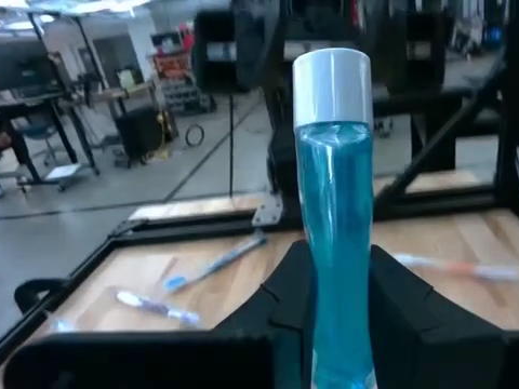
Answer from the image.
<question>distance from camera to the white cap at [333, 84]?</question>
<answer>0.089 m</answer>
